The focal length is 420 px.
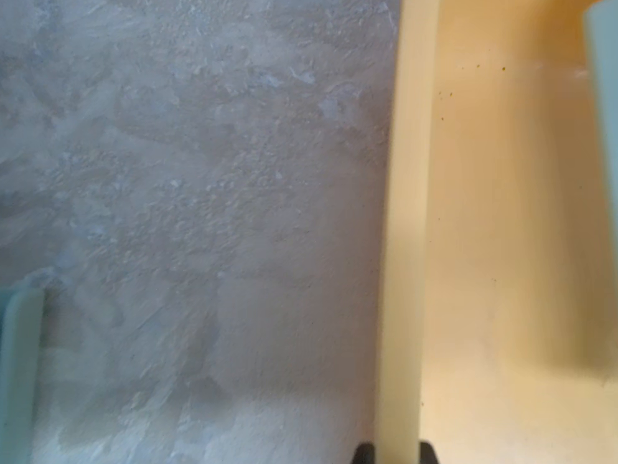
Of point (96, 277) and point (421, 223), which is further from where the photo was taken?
point (96, 277)

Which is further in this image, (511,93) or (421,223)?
(511,93)

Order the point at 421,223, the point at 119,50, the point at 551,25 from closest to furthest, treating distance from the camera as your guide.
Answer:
the point at 421,223
the point at 551,25
the point at 119,50

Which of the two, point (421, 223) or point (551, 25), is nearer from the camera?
point (421, 223)

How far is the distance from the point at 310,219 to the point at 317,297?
0.083ft

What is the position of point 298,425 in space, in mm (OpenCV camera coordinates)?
(-2, 60, 145)

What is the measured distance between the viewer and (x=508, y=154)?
14.4 centimetres

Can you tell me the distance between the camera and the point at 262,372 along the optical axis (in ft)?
0.48

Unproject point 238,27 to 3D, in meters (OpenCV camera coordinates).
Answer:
(-0.023, -0.067, 0.155)

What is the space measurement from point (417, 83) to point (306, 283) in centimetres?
8.3

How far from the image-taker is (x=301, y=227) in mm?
150

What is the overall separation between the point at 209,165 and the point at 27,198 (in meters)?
0.05

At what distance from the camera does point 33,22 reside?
15.4cm

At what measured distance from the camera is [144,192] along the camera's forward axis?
0.15 m

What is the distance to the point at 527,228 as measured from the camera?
0.14 m

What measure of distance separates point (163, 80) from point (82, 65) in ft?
0.08

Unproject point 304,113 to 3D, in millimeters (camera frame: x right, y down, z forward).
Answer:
(-1, -40, 153)

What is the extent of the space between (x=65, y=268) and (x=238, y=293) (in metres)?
0.05

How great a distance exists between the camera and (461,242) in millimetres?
142

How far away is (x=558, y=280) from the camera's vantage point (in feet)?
0.47

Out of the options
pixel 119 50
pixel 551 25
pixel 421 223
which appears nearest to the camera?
pixel 421 223

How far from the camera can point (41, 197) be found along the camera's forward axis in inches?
5.91

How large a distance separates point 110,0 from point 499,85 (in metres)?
0.14
